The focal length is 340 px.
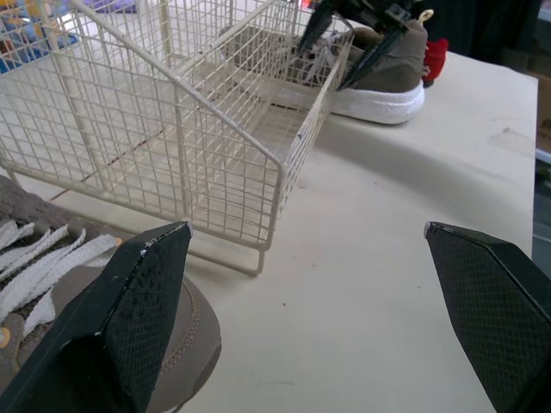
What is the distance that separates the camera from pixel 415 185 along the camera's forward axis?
1.053ft

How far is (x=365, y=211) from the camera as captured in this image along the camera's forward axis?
285 mm

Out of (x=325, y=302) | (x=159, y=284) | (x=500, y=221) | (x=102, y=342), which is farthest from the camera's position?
(x=500, y=221)

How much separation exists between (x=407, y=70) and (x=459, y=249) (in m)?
0.34

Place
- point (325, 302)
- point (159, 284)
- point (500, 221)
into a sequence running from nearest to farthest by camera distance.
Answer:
point (159, 284) → point (325, 302) → point (500, 221)

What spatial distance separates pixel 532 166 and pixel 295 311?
1.132 feet

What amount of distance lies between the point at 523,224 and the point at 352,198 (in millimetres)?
163

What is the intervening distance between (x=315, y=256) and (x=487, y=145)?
291 mm

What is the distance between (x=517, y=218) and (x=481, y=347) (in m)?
0.30

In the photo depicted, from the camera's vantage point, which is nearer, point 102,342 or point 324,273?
point 102,342

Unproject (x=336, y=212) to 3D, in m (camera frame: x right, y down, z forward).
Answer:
(0.050, 0.005, 0.279)

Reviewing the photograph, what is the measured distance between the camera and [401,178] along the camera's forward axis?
1.067 feet

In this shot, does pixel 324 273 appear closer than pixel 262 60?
Yes

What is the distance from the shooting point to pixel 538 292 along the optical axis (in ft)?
0.20

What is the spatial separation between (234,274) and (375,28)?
268 mm

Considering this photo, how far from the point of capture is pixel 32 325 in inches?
5.43

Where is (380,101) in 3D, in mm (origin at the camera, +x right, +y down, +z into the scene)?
(116, -115, 371)

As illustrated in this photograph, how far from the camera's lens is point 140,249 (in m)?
0.07

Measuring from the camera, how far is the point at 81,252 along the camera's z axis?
15.8 centimetres

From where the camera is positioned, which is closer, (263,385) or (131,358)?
(131,358)

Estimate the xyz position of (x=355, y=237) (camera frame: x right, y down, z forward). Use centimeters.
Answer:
(6.3, 2.5, 26.2)

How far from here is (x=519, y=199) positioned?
1.090 ft

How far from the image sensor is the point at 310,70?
36.1 centimetres
